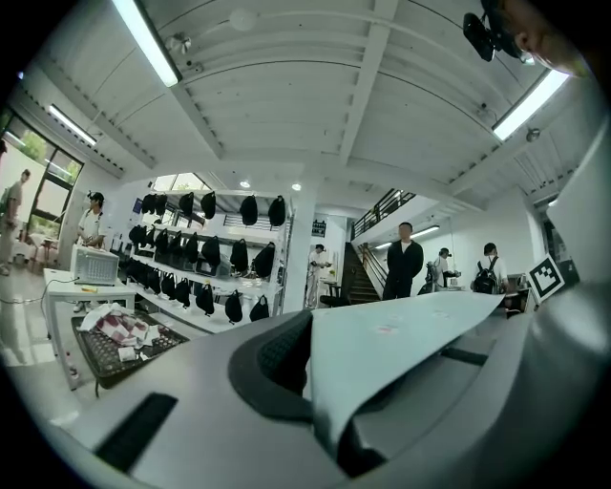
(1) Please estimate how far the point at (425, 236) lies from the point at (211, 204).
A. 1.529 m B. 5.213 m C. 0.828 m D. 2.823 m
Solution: B
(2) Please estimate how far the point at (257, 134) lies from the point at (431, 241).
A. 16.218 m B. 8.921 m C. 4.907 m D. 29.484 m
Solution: C
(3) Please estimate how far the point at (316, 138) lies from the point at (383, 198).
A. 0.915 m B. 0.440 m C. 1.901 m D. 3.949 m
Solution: D
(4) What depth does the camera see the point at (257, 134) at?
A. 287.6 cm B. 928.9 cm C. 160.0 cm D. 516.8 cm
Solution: C
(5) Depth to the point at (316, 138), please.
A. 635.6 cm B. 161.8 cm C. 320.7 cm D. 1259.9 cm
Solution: B
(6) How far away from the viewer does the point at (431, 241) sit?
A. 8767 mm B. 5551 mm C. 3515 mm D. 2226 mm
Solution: C
